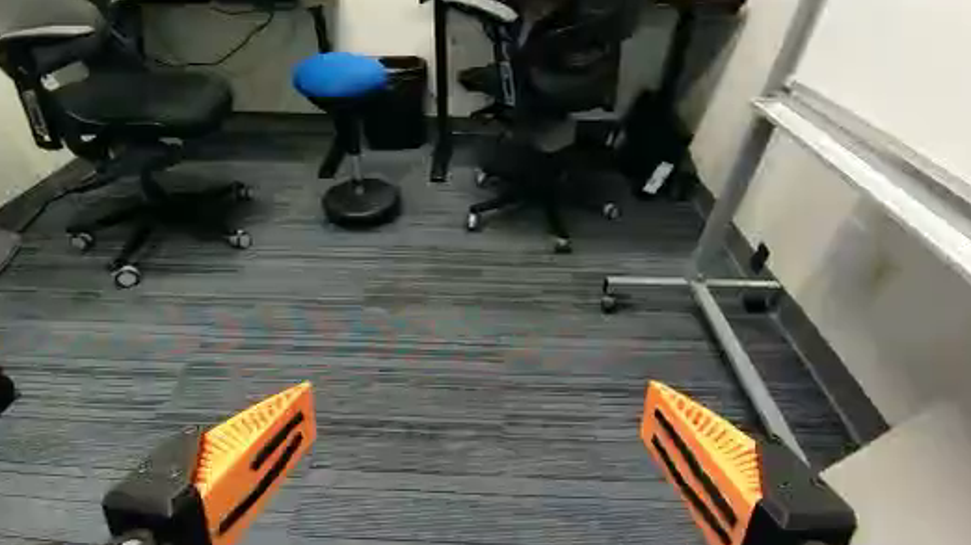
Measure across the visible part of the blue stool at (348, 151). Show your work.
True span ≈ 60.7 cm
Opposite edges: (338, 53), (356, 225)
Span in the image = √((356 - 338)² + (225 - 53)²) = 173 px
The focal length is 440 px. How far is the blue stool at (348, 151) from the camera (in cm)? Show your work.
Distance = focal length × true span / span in the image = 440 × 60.7 / 173 = 154.4 cm
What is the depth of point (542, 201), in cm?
188.6
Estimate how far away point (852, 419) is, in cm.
111.0
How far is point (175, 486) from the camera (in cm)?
11.8
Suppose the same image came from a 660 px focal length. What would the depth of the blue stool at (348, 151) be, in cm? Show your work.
Distance = focal length × true span / span in the image = 660 × 60.7 / 173 = 231.6 cm
